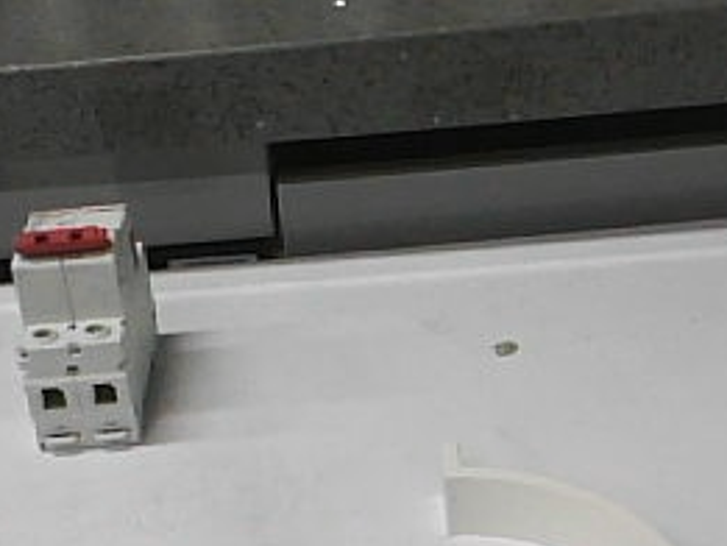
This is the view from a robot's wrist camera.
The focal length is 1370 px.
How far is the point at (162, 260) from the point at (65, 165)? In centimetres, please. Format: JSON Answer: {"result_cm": 6.2}
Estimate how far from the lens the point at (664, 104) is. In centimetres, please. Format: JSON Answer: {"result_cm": 54.9}
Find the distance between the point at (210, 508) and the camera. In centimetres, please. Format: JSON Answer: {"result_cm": 43.3}
